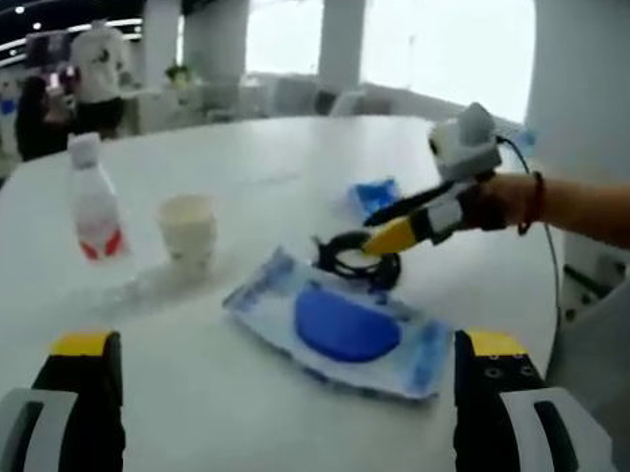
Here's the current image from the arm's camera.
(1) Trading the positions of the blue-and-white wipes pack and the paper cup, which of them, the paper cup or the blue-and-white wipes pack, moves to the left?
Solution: The blue-and-white wipes pack.
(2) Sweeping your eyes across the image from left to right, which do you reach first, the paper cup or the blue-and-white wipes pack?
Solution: The paper cup.
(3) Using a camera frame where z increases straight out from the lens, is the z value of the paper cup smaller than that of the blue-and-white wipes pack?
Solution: No.
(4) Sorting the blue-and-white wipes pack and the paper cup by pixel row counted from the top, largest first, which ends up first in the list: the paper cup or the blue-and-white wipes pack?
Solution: The blue-and-white wipes pack.
